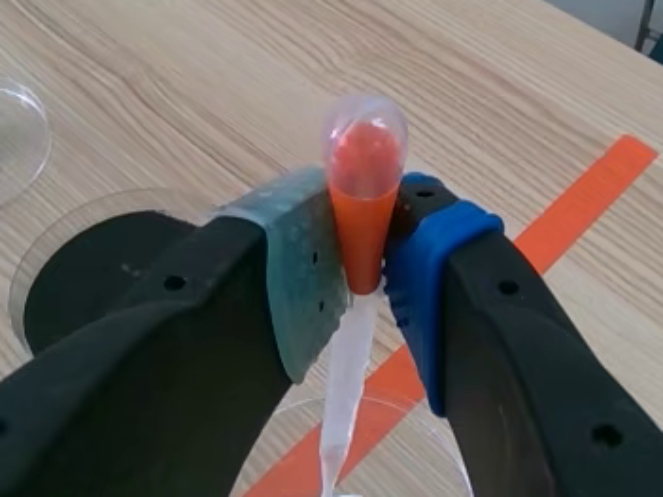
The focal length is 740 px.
**Question:** Tell me the distance from the viewpoint to point column 569, row 305. [centimeters]
**Answer:** Roughly 29.1 centimeters.

**Question:** Where along the depth axis is point column 40, row 67, counting from the camera? [centimeters]
**Answer:** Roughly 38.2 centimeters.

**Question:** Compute the norm of the vector from point column 429, row 312 to point column 40, row 67. [centimeters]
**Answer:** Roughly 33.9 centimeters.

**Question:** Estimate the camera's range to point column 165, row 40. [centimeters]
**Answer:** Roughly 39.3 centimeters.

**Question:** How far do you reckon point column 569, row 305 is from point column 248, row 316? [centimeters]
**Answer:** Roughly 22.4 centimeters.

**Question:** I'd like the distance from the camera to point column 248, row 316. [centimeters]
**Answer:** Roughly 9.4 centimeters.

**Question:** What's the distance from my viewpoint to point column 531, row 448? [centimeters]
**Answer:** Roughly 6.6 centimeters.

